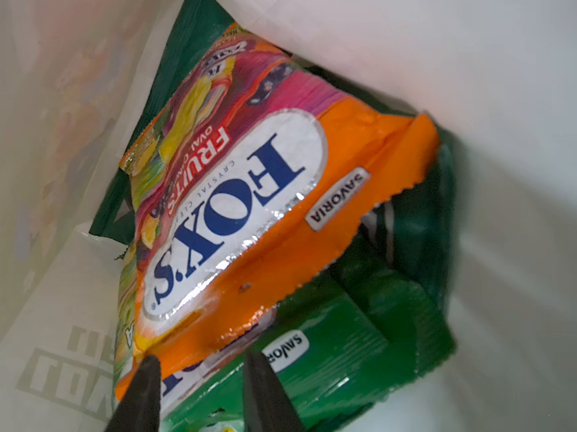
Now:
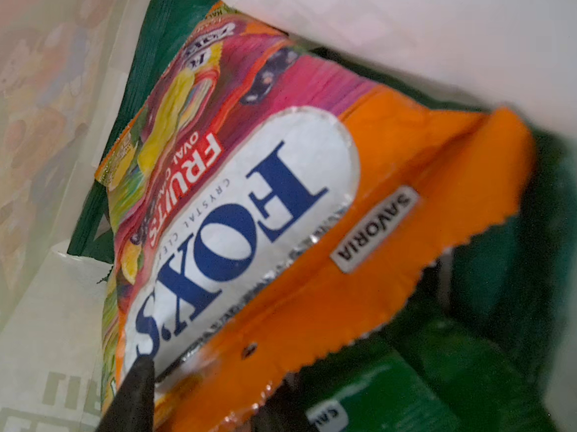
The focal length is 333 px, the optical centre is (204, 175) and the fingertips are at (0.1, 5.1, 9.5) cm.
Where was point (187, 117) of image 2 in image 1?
[203, 114]
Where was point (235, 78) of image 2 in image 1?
[243, 85]
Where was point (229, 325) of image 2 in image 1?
[228, 268]
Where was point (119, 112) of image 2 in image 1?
[143, 111]
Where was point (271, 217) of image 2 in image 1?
[263, 188]
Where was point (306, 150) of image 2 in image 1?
[292, 140]
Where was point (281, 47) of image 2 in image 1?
[281, 63]
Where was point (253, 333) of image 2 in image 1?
[247, 276]
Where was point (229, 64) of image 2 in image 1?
[239, 74]
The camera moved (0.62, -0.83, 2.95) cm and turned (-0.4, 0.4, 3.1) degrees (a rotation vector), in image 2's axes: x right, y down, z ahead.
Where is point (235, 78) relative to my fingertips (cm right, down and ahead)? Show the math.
Same point in image 1: (243, 85)
Lens distortion: small
Corrected for the turn = (243, 85) rotated by (0.4, -0.4, -3.1) degrees = (236, 81)
Disparity in y = 81 − 78 = 3 px, too small to triangulate
Depth ≈ 11.0 cm
Right of the camera ≈ 1.0 cm
Down from the camera ≈ -3.0 cm
Offset = (right, down, depth) − fingertips = (1.0, -3.0, 11.0) − (0.1, 5.1, 9.5) = (0.9, -8.1, 1.5) cm
Between the fingers? no
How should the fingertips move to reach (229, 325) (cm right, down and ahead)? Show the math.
Same point in image 1: (228, 268)
Lens distortion: small
Corrected for the turn = (228, 268) rotated by (0.4, -0.4, -3.1) degrees = (231, 264)
Disparity in y = 264 − 325 = -61 px
Pixels from centre = 264 − 175 = 89 px
Depth = (focal length × move down − pixels from centre × move ahead) ÷ disparity = (333 × (-0.83) − 89 × 2.95) ÷ (-61) = (-276.39 − 262.55) ÷ (-61) = -538.94 ÷ (-61) = 8.8 cm
Right of the camera ≈ 0.6 cm
Down from the camera ≈ 3.7 cm
Offset = (right, down, depth) − fingertips = (0.6, 3.7, 8.8) − (0.1, 5.1, 9.5) = (0.5, -1.4, -0.7) cm
Between the fingers? maybe
